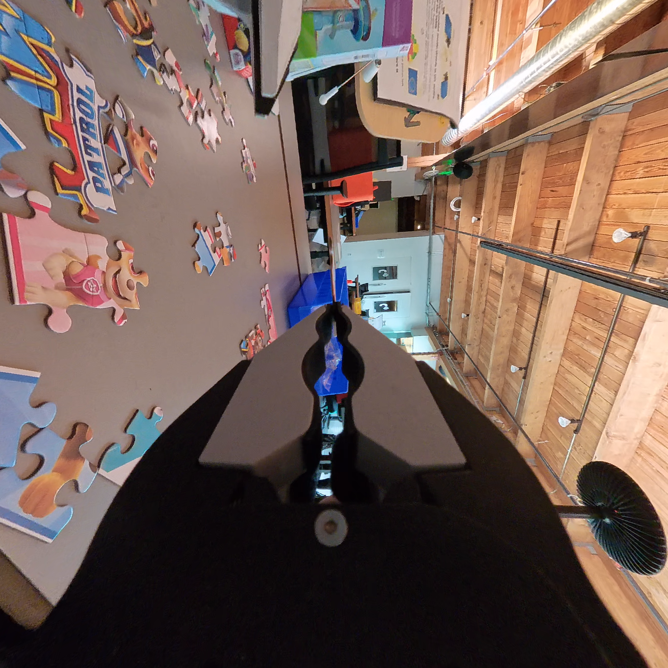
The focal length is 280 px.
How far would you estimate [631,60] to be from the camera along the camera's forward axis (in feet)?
5.659

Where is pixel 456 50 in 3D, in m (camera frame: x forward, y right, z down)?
(0.487, 0.213, -0.493)

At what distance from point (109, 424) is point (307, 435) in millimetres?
152

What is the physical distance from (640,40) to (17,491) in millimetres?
2804

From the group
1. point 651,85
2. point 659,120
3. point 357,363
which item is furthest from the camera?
point 659,120

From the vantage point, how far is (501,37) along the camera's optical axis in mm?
4220

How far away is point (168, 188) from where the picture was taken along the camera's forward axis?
0.217m

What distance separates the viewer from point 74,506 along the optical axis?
0.139m

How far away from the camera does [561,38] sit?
94.87 inches

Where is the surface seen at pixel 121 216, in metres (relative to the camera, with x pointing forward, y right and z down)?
(0.173, -0.131, -0.072)

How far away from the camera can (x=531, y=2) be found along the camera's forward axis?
3.902 metres

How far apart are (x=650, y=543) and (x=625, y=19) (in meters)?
3.237

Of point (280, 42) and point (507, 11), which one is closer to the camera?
point (280, 42)

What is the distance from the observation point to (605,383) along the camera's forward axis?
3073 millimetres

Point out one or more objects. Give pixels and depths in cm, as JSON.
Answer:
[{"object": "puzzle box", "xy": [343, 32], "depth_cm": 31.2}]

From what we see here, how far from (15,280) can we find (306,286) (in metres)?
0.542

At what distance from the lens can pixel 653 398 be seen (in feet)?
8.247

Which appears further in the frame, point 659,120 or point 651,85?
point 659,120
